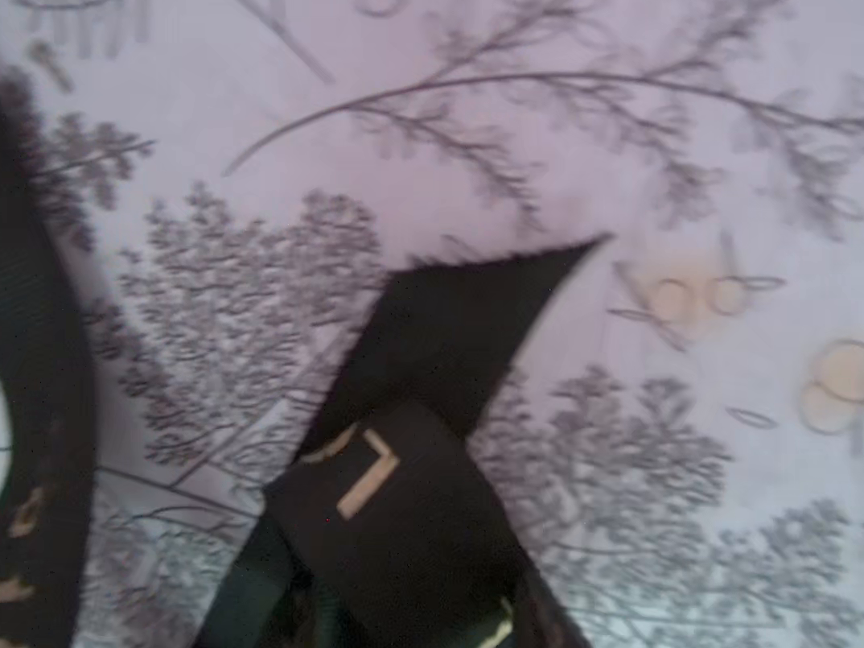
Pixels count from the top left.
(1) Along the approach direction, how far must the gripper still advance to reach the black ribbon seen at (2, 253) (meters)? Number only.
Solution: 0.019
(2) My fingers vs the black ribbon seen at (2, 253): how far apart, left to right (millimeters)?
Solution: left: 65
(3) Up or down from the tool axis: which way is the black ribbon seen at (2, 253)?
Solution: up
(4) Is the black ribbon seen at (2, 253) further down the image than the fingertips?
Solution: no
